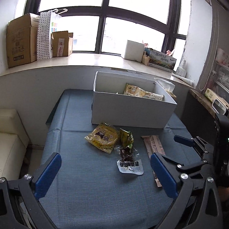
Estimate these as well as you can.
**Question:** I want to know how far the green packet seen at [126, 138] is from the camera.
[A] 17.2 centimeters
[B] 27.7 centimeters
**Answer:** B

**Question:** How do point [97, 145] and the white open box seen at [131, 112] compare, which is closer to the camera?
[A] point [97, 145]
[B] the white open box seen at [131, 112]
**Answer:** A

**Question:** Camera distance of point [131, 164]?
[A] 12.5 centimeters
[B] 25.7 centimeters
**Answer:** B

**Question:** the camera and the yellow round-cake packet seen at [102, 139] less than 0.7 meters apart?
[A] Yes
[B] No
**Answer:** A

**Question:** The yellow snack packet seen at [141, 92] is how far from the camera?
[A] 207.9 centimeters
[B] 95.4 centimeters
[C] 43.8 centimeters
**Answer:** C

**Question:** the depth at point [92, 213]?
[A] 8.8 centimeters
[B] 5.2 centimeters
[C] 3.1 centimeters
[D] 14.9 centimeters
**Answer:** D

